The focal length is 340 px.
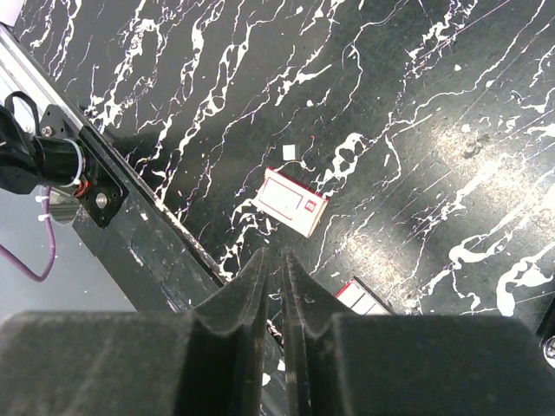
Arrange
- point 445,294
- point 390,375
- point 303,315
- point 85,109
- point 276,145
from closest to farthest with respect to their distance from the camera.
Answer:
point 390,375 → point 303,315 → point 445,294 → point 276,145 → point 85,109

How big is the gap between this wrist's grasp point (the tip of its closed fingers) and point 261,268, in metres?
0.03

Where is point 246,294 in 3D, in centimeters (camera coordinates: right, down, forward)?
(-0.9, 2.3, 9.4)

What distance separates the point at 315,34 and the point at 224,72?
0.343ft

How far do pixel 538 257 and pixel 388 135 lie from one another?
14.8cm

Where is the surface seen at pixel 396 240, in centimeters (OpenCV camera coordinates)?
(10.3, 2.5, 29.6)

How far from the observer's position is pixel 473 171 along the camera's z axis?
10.56 inches

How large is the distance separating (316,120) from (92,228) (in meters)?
0.35

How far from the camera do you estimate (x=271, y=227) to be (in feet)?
1.14

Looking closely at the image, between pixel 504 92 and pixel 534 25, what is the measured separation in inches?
1.92

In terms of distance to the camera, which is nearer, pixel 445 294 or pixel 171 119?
pixel 445 294

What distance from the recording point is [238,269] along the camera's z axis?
0.11 m

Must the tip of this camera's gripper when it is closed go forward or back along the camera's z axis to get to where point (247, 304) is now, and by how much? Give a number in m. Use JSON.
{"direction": "back", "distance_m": 0.060}

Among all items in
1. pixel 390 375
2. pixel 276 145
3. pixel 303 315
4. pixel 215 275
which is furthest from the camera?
pixel 215 275

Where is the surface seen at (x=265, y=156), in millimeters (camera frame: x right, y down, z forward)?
(-12, -56, 347)

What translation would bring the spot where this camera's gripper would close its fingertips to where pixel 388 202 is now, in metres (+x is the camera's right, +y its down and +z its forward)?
(0.099, -0.028, 0.148)

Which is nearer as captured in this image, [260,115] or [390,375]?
[390,375]

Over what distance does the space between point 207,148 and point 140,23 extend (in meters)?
0.19

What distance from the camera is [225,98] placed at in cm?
36.4

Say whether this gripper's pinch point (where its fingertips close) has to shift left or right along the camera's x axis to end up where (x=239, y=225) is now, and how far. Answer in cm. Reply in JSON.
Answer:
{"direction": "left", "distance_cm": 3.9}

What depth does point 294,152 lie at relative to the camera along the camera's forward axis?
1.086 ft

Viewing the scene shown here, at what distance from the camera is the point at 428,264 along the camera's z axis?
285mm

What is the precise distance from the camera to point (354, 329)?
3.9 centimetres

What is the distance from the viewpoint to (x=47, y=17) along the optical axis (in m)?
0.49

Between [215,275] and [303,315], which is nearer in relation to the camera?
[303,315]

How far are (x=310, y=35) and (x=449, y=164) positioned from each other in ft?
0.57

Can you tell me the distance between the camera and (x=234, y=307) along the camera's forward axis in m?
0.08
